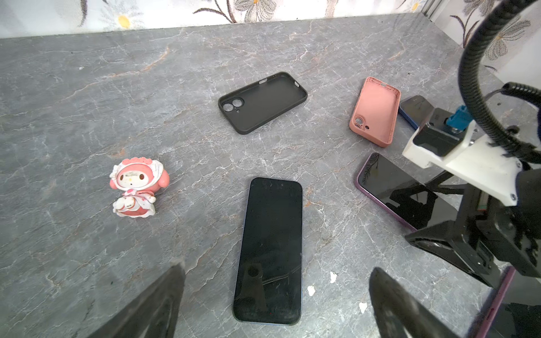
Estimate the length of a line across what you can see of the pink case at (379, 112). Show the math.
Actual size ≈ 7.8 cm
Edges: (356, 104), (396, 119)
Size in pixels = √((396 - 356)² + (119 - 104)²) = 43 px
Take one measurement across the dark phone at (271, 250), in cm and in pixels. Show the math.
Actual size ≈ 6.9 cm
Edges: (241, 248), (301, 253)
Size in pixels = √((301 - 241)² + (253 - 248)²) = 60 px
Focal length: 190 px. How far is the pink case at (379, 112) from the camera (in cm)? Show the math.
Distance = focal length × actual size / size in pixels = 190 × 7.8 / 43 = 34.5 cm
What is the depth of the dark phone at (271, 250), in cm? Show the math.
Distance = focal length × actual size / size in pixels = 190 × 6.9 / 60 = 21.9 cm
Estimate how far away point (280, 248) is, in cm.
21.7
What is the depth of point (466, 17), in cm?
56.7
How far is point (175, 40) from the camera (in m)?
0.372
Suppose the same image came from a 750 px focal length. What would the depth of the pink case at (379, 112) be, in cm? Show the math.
Distance = focal length × actual size / size in pixels = 750 × 7.8 / 43 = 136.0 cm
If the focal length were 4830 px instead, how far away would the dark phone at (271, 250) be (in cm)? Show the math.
Distance = focal length × actual size / size in pixels = 4830 × 6.9 / 60 = 555.5 cm
